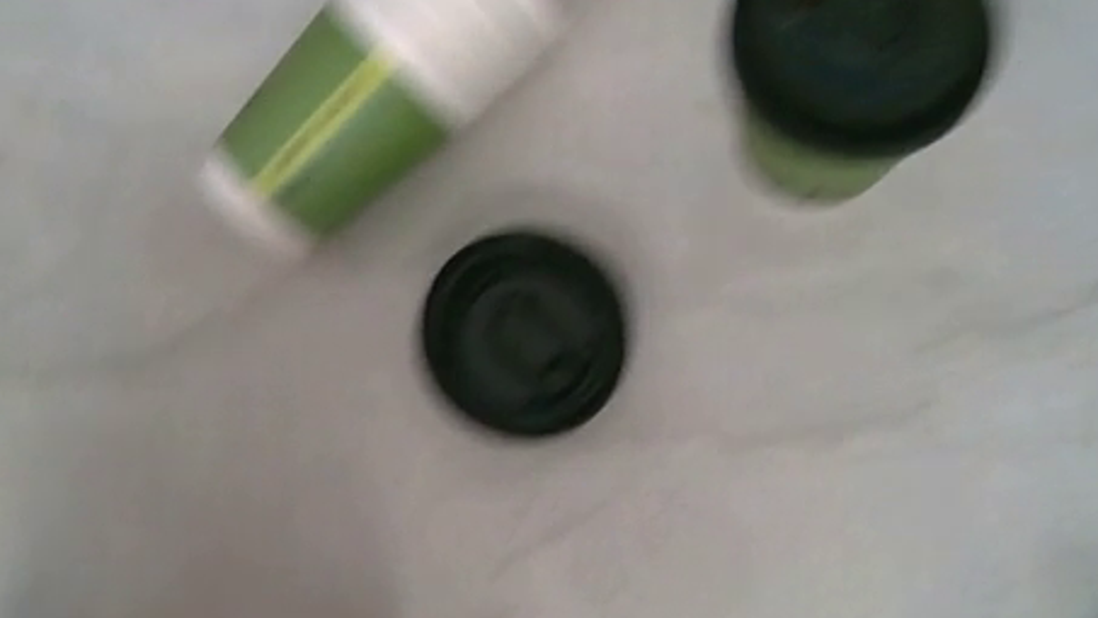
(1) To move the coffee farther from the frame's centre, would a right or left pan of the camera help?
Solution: Left
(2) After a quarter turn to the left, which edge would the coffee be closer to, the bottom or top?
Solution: Top
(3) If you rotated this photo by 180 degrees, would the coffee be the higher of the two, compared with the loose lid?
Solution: No
